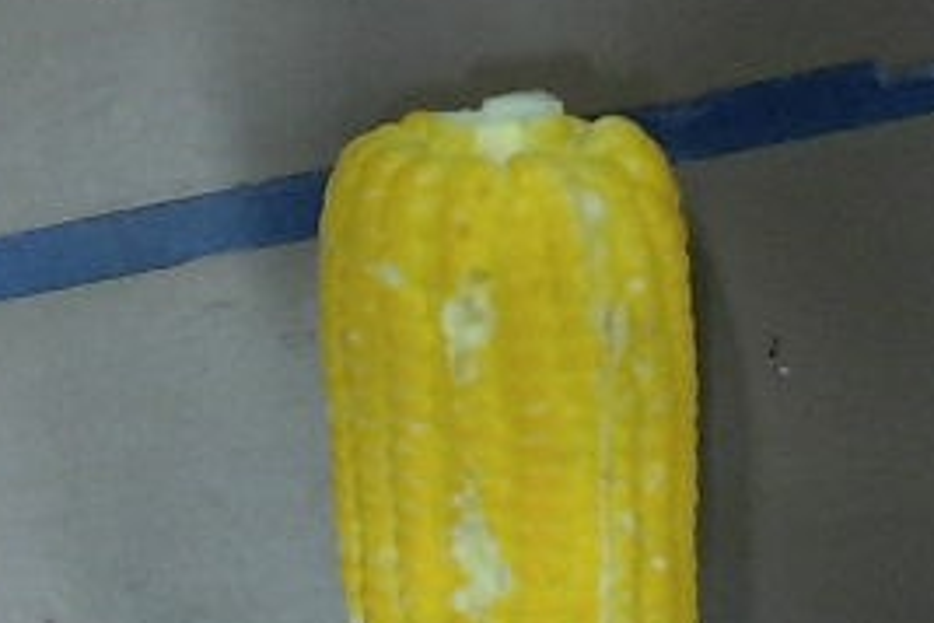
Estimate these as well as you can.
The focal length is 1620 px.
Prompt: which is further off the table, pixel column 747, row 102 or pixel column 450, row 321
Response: pixel column 450, row 321

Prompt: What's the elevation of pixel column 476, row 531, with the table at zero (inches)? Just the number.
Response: 1.9

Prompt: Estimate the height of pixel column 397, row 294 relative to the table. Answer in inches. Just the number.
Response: 1.8

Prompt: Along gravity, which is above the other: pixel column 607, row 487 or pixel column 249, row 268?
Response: pixel column 607, row 487

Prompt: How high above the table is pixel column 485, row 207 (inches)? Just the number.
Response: 1.8

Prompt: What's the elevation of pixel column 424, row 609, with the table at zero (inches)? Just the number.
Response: 1.8

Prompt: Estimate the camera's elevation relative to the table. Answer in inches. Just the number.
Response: 9.5

